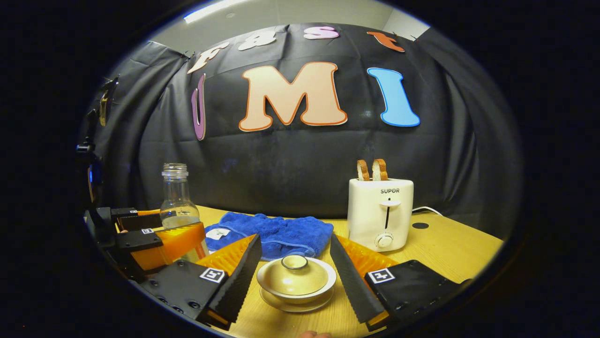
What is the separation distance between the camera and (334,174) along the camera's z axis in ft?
1.585

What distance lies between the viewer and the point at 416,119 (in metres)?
0.393

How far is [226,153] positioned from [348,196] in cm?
49.4

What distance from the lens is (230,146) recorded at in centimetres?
53.2

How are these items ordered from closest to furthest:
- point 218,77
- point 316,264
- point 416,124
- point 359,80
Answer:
point 316,264 → point 416,124 → point 359,80 → point 218,77

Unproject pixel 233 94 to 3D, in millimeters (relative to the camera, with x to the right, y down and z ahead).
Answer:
(-283, -375, 505)

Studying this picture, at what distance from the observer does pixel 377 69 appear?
41.4 cm

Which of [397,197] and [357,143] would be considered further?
[357,143]

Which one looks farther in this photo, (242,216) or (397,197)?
(242,216)

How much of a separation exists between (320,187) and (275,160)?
187 mm

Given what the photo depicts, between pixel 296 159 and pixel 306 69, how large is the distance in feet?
1.349

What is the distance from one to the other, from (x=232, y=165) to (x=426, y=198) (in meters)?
0.770

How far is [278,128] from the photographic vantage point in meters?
0.493

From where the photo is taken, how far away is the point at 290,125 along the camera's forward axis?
48.4 centimetres

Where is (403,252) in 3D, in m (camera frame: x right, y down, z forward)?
(0.223, 0.195, 0.222)

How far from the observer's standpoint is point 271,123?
49.1 centimetres

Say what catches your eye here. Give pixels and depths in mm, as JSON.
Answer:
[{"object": "teacup lid", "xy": [294, 276], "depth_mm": 126}]

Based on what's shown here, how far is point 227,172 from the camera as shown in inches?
21.78
